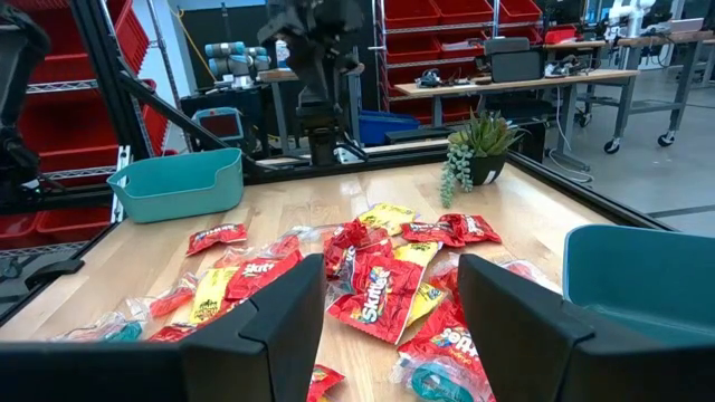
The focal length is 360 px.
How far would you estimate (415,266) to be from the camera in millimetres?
350

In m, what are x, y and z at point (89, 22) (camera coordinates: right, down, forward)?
(-0.444, -0.299, 0.589)

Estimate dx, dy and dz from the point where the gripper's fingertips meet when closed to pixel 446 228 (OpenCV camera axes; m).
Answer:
(0.098, 0.011, 0.348)

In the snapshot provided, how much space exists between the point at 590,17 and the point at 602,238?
139.62 inches

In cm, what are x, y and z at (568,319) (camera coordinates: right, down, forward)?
(3.9, 2.1, 6.7)

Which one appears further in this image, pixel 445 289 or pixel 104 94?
pixel 104 94

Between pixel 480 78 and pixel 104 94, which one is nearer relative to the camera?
pixel 104 94

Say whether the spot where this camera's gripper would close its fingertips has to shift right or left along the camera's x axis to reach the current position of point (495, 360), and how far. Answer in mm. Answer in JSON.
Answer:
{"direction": "right", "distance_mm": 21}

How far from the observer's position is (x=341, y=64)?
0.559 metres

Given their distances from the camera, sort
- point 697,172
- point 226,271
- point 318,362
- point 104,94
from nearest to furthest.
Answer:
point 318,362, point 226,271, point 104,94, point 697,172

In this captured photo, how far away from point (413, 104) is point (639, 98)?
2.082m

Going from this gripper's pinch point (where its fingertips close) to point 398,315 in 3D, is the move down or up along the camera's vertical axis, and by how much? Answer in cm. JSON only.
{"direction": "down", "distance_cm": 7.8}

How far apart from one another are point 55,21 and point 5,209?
1412 millimetres

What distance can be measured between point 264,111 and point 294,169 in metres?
2.087

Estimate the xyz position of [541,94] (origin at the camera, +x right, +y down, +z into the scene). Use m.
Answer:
(1.408, -0.859, 2.801)

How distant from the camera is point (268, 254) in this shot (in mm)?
449

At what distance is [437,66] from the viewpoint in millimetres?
2878

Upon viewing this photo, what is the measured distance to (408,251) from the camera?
414mm

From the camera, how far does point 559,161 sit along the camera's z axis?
2.666 meters

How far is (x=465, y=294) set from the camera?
100 millimetres

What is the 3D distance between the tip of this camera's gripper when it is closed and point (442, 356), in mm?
201

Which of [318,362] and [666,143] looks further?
[666,143]

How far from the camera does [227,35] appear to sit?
9.538 ft

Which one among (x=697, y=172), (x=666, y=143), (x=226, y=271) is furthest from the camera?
(x=666, y=143)

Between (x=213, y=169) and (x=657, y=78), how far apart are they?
470.2 cm

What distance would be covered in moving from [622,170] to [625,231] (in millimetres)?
2657

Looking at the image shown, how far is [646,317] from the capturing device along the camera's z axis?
301 millimetres
